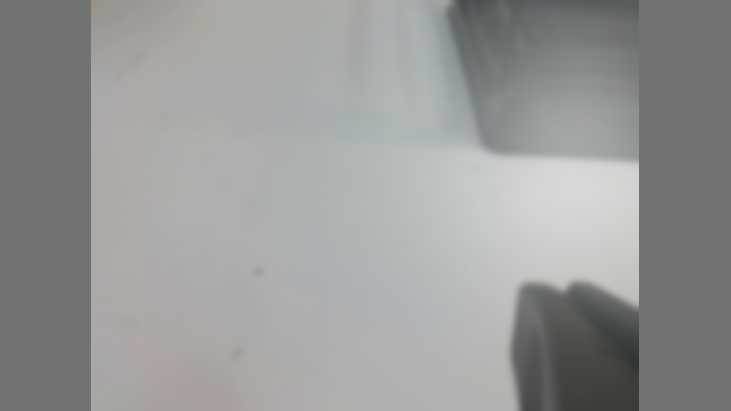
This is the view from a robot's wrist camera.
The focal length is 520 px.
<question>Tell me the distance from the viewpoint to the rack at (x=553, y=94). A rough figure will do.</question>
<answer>387 mm</answer>
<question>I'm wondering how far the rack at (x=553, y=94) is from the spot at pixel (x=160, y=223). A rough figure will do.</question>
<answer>292 mm</answer>
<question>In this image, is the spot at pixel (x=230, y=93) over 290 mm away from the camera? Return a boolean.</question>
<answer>true</answer>
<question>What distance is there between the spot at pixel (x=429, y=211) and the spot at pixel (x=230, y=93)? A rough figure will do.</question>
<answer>222 mm</answer>
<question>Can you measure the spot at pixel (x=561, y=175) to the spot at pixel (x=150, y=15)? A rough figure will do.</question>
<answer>488 mm</answer>
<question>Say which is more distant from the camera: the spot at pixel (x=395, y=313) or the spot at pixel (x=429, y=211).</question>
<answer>the spot at pixel (x=429, y=211)</answer>
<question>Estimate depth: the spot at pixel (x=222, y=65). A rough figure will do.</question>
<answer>501 mm</answer>
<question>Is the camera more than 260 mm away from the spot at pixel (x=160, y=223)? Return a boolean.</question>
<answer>true</answer>
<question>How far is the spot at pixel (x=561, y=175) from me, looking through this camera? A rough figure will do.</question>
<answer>373 mm</answer>
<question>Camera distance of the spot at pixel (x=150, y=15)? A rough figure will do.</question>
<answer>599 mm</answer>
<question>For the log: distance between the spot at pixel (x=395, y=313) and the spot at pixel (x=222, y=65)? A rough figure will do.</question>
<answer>330 mm</answer>
